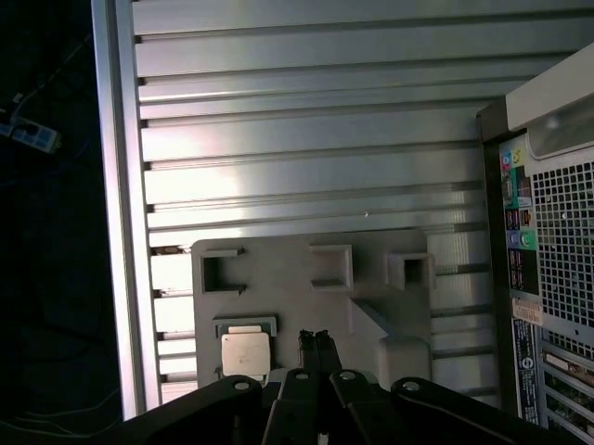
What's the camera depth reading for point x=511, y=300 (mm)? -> Roughly 330 millimetres from the viewpoint.
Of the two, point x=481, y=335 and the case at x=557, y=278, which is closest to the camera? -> That would be the case at x=557, y=278.
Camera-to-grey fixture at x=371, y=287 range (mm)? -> Around 341 millimetres.
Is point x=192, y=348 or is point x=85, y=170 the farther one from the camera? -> Point x=85, y=170 sits farther back.
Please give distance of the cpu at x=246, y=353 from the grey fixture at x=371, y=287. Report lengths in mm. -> I get 128 millimetres.
